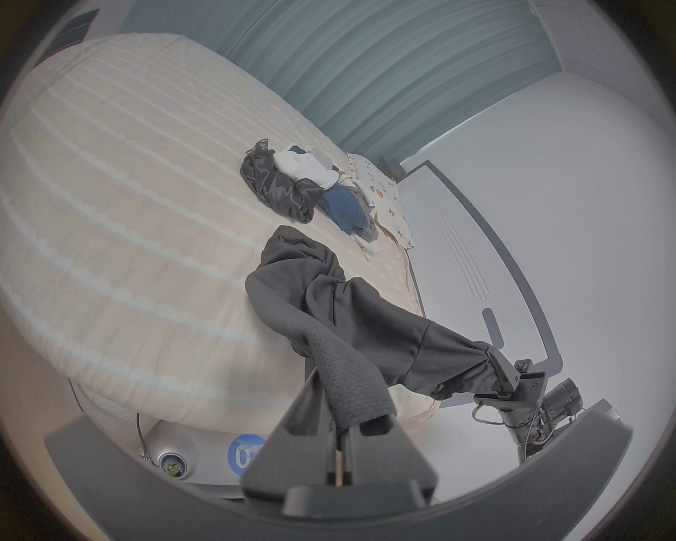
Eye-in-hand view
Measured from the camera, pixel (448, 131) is 1.202 meters away.
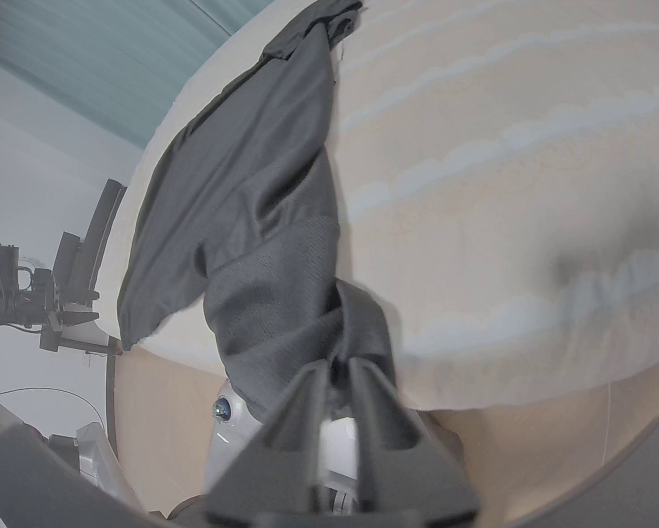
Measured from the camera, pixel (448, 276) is 0.091 meters away.
